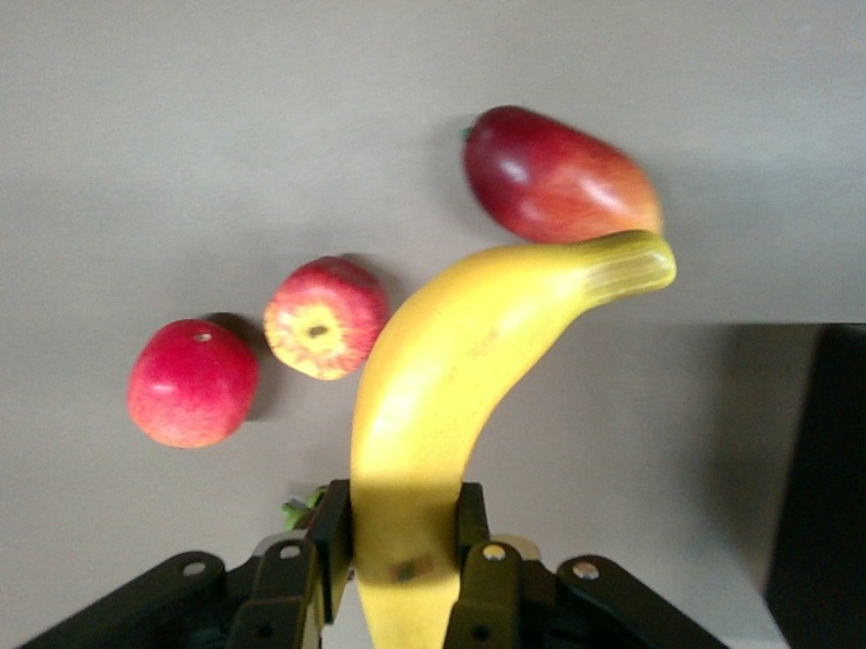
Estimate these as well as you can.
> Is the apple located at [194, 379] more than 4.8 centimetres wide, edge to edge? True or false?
True.
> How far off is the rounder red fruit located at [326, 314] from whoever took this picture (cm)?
28.6
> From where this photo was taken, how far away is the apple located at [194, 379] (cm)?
30.0
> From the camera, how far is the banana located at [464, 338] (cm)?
13.0
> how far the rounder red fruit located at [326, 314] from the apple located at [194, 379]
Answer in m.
0.089
